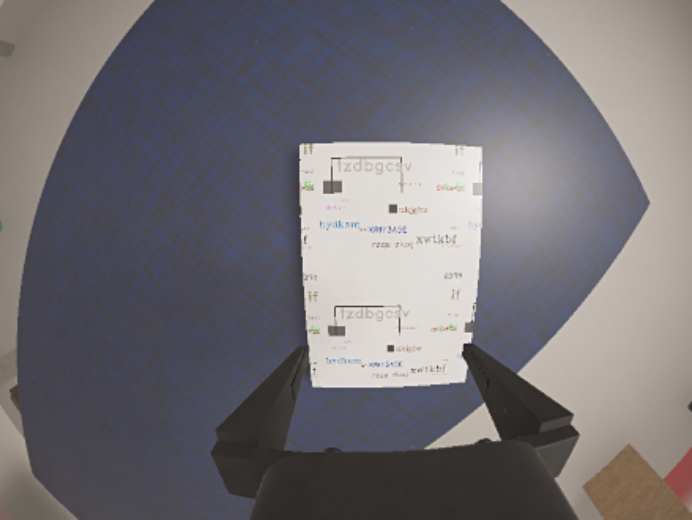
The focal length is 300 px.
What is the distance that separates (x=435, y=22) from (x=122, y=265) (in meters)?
0.378

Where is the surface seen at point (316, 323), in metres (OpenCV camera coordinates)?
(-0.024, 0.050, 0.229)

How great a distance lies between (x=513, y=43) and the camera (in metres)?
0.190

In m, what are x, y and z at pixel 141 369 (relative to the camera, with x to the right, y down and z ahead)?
(-0.241, 0.126, 0.275)

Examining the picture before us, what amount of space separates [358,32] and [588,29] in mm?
1399

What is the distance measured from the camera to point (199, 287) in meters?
0.249

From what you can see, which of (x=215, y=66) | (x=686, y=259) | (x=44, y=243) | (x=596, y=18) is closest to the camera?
(x=215, y=66)

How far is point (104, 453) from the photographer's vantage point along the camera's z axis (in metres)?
0.328

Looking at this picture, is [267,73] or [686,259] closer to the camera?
[267,73]

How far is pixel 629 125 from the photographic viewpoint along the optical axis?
2.513 ft

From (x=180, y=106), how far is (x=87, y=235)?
7.13 inches

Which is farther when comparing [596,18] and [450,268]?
[596,18]

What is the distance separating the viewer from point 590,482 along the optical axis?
3.777 feet

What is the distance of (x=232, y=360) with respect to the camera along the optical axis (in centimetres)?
26.2

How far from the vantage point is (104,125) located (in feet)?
0.729

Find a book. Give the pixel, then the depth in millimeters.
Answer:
[390, 260], 216 millimeters

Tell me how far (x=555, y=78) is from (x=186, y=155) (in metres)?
0.345

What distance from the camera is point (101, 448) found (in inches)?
12.84
